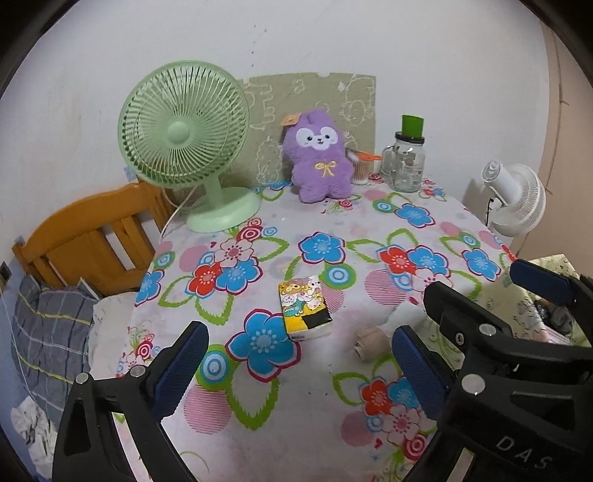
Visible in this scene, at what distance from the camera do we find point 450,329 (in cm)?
7.3

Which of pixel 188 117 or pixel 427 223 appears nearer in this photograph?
pixel 188 117

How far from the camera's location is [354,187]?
0.52m

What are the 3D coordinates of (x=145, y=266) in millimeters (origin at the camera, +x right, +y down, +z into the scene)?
(-499, 22, 621)

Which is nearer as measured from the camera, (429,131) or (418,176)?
(418,176)

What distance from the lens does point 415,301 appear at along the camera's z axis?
26.9 cm

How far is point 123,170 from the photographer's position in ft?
1.45

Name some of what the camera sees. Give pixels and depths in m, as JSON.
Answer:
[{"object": "tissue pack", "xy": [305, 307], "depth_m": 0.254}]

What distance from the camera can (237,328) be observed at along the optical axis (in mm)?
264

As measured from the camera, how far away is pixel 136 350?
0.772 ft

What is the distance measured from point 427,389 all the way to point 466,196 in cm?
93.7

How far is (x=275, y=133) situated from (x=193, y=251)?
33.8 centimetres

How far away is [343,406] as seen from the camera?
186 mm

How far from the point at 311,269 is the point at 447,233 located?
27.8cm

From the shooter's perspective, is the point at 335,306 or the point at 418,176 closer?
the point at 335,306

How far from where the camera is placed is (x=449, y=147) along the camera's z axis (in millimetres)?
564

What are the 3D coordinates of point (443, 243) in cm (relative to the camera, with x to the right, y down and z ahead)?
(25.9, -2.9, 34.9)

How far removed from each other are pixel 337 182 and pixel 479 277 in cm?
33.1
